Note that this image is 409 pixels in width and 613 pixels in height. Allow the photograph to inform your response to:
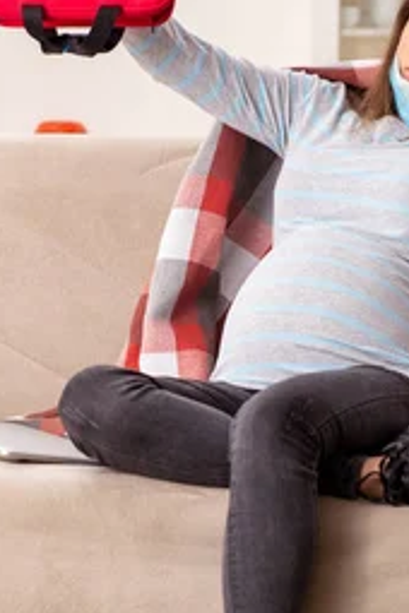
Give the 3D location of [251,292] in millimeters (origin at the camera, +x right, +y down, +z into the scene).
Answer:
(56, -17, 2023)

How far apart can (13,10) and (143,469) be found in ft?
2.21

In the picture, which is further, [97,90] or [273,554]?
[97,90]

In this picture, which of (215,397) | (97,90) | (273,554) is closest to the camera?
(273,554)

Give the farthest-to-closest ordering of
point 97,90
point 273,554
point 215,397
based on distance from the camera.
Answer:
point 97,90 → point 215,397 → point 273,554

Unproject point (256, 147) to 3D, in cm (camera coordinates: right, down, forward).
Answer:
(7, -20, 218)

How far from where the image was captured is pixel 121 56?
5.11m

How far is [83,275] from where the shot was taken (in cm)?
224

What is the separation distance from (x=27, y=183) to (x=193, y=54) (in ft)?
1.04

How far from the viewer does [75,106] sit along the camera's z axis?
16.9ft

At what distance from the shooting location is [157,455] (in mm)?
1672

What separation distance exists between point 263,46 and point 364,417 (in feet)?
11.6

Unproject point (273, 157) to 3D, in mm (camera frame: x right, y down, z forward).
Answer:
(88, -192, 2191)

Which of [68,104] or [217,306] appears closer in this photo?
[217,306]

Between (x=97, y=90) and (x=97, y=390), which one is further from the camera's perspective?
(x=97, y=90)

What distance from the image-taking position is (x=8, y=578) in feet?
5.26

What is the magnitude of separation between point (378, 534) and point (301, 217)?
0.57m

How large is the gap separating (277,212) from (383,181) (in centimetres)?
15

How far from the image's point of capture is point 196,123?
5204 mm

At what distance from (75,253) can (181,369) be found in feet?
0.89

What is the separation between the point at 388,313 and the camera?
1.94 meters

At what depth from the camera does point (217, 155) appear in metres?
2.17

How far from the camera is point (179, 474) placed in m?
1.67
